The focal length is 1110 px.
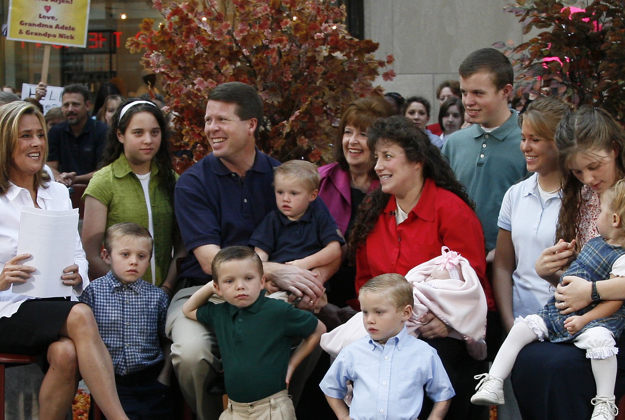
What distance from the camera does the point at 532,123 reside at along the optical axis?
493 centimetres

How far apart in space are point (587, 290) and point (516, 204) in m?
0.80

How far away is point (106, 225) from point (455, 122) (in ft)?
18.6

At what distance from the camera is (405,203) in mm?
5131

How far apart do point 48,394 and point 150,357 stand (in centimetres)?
49

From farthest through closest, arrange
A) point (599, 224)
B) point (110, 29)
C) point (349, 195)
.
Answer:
point (110, 29) > point (349, 195) > point (599, 224)

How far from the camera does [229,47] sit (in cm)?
604

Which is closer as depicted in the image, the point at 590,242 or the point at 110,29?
the point at 590,242

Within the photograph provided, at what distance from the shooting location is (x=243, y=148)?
5455 millimetres

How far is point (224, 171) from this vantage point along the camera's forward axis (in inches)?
216

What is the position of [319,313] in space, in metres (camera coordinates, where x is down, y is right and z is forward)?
(0.49, 0.03, 5.32)

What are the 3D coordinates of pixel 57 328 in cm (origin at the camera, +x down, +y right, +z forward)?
(52, -112, 487)

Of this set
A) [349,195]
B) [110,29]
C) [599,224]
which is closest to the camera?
[599,224]

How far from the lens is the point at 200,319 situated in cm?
497

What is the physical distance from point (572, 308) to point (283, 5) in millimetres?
2481

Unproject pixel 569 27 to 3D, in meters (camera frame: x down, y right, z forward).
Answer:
(-1.00, 1.41, 6.19)

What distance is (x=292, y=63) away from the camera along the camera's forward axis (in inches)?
237

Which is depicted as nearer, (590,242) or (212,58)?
(590,242)

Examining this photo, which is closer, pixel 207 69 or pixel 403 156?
pixel 403 156

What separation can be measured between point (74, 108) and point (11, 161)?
515 centimetres

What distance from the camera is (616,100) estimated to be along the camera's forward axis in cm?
618

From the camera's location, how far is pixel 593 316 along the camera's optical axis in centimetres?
438

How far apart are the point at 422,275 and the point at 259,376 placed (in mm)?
835
